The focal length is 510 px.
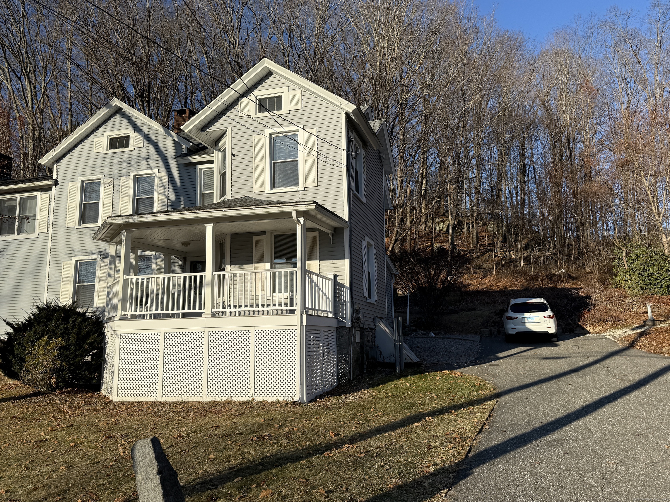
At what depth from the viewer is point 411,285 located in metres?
23.7

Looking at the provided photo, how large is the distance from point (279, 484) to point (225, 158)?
36.8ft

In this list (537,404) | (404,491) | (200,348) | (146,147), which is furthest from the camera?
(146,147)

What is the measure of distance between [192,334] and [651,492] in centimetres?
852

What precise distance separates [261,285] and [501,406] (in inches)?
213

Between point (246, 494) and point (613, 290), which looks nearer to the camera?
point (246, 494)

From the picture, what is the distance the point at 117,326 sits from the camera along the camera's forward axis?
11273 millimetres

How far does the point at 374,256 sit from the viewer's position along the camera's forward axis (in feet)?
53.1

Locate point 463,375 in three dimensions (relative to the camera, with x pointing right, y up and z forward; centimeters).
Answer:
(306, -296, 1224)

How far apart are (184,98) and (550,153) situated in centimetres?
2414

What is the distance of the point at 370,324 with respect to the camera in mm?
14930

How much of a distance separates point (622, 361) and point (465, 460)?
923cm

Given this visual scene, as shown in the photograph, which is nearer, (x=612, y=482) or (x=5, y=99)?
(x=612, y=482)

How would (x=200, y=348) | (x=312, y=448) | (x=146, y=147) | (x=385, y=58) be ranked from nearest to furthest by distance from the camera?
(x=312, y=448)
(x=200, y=348)
(x=146, y=147)
(x=385, y=58)

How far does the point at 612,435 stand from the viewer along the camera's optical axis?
6781 millimetres

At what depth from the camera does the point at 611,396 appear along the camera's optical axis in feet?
30.3

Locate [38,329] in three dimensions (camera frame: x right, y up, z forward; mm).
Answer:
(-6874, -1834, 11938)

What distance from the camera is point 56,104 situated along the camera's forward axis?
2895 centimetres

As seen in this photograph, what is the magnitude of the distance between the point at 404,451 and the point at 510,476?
1414 mm

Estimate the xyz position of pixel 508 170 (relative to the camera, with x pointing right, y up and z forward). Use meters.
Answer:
(12.57, 5.81, 37.19)

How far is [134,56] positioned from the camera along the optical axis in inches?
1096

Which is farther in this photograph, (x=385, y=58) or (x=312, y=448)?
(x=385, y=58)

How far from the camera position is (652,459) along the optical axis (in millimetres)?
5773
